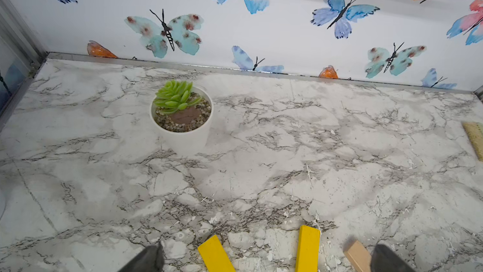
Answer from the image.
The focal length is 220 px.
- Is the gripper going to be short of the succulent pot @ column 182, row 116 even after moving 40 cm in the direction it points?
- No.
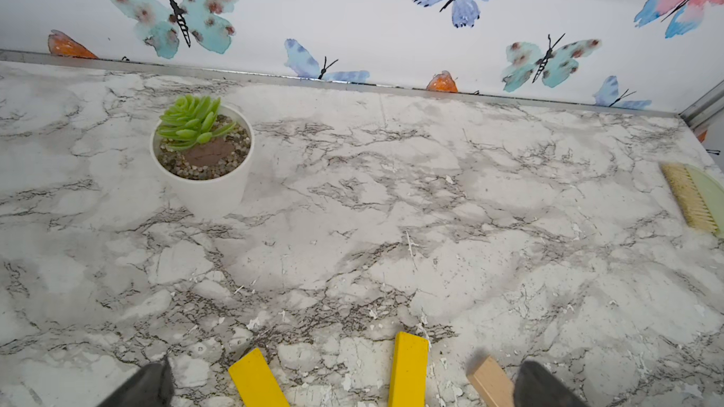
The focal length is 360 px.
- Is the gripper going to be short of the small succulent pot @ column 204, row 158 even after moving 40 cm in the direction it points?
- No.
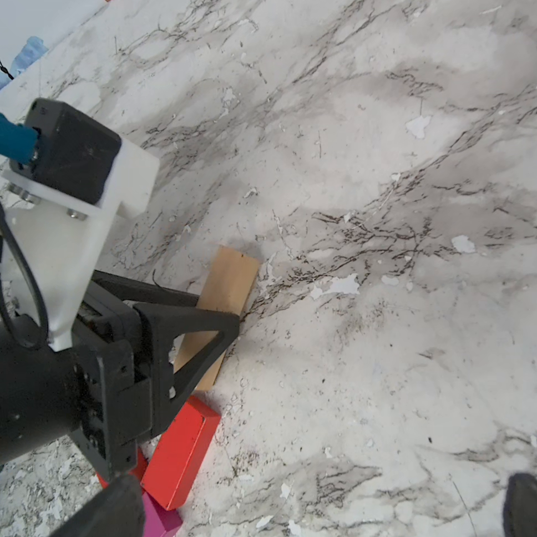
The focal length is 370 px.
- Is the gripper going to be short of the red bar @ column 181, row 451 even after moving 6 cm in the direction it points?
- Yes.
